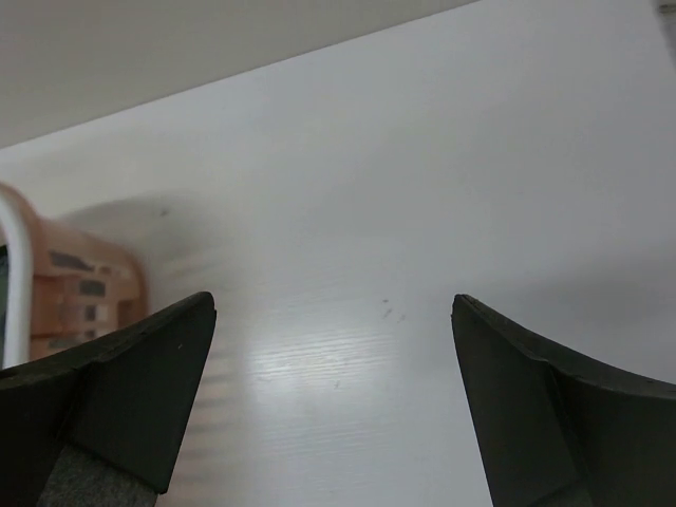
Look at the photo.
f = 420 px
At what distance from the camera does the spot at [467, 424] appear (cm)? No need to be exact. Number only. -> 35
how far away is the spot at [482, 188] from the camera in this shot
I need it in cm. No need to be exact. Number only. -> 39
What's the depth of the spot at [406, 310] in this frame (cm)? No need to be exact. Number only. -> 38
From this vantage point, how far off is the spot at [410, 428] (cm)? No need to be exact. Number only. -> 36
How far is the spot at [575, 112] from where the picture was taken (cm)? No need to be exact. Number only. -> 38
